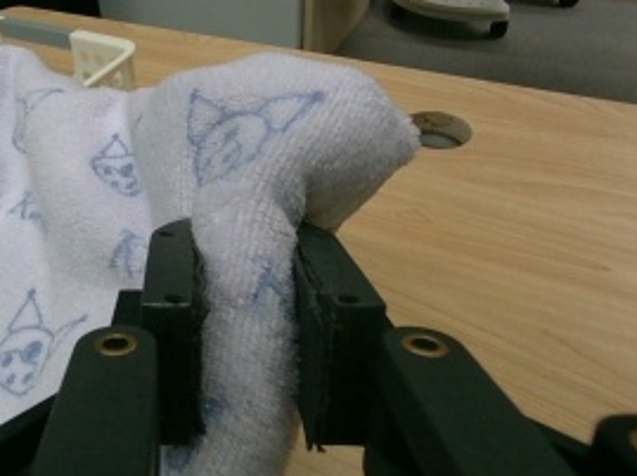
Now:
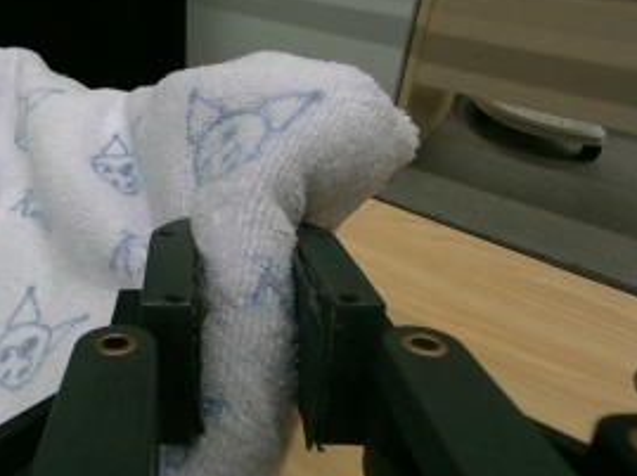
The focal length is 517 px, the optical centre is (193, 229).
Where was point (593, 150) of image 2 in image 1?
[501, 26]
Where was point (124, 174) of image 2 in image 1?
moved
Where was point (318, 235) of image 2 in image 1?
on the gripper
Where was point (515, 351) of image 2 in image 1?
hidden
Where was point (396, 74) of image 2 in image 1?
out of view
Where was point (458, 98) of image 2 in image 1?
out of view
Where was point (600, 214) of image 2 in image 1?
[507, 84]
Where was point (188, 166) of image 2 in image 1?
moved
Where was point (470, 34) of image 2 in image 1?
out of view
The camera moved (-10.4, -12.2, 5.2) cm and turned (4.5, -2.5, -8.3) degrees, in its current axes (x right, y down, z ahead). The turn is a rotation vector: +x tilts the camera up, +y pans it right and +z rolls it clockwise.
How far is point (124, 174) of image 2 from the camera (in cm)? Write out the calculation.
Match in image 1: it moved, so can't triangulate
Estimated depth ≈ 13.3 cm
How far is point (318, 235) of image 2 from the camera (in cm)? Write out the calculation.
Match in image 1: it moves with the camera, so can't triangulate
Estimated depth ≈ 9.7 cm
